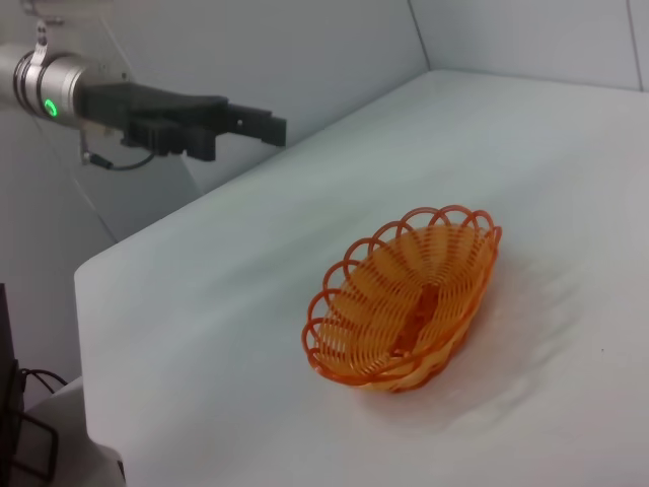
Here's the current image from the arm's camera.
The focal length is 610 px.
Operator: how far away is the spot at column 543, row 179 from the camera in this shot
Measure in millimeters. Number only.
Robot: 525
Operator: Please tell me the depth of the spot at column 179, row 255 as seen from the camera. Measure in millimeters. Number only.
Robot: 715
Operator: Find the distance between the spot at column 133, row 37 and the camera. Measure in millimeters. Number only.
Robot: 817
